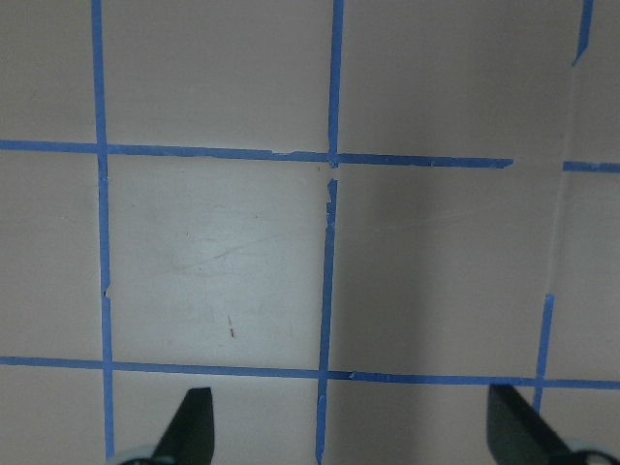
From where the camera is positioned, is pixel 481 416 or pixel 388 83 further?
pixel 481 416

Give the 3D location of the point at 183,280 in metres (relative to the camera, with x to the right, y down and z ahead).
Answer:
(-0.139, 0.050, 0.485)

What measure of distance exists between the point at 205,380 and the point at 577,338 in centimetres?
41.2

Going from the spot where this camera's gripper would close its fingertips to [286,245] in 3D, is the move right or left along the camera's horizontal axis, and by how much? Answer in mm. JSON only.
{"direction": "left", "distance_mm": 40}

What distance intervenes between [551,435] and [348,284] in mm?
371

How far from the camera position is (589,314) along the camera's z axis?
48.4 centimetres

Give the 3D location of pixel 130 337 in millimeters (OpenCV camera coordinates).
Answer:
(-202, 114, 497)

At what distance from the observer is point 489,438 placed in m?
0.144

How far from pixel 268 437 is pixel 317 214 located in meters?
0.263

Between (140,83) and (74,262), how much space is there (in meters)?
0.202

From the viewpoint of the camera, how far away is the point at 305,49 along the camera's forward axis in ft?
1.458

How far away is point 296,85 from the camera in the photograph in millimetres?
450

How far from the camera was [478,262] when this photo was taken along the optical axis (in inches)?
18.74

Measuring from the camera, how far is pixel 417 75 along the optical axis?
0.446m

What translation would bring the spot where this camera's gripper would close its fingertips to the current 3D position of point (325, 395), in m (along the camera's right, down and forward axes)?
(0.003, 0.124, 0.345)

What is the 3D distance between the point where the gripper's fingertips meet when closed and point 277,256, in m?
0.325

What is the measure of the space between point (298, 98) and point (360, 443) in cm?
38.7

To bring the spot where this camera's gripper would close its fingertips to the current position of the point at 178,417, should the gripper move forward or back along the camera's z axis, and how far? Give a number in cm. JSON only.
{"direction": "back", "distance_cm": 3.5}

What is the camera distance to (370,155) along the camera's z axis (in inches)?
18.13

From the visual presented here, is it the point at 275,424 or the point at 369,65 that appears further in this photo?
the point at 275,424

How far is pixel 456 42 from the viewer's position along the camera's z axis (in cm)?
44.0

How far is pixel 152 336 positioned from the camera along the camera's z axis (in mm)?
496

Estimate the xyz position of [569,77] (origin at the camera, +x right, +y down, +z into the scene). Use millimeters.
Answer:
(254, -155, 444)

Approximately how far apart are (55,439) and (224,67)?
1.511 feet
